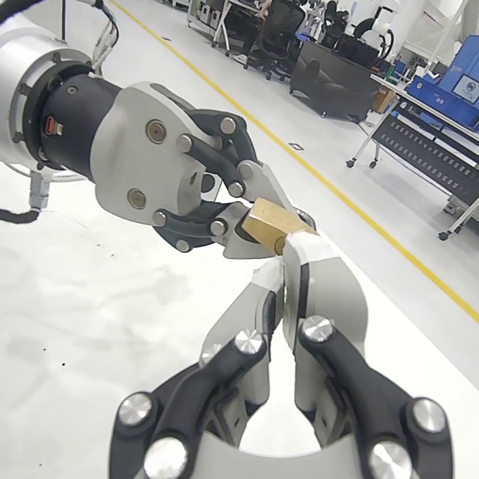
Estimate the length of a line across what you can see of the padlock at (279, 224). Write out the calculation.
Real span ≈ 2.3 cm
Edges: (266, 246), (288, 211)
Span in pixels = √((288 - 266)² + (246 - 211)²) = 41 px
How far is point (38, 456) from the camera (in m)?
0.214
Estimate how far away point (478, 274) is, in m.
2.122
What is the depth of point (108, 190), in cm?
16.3
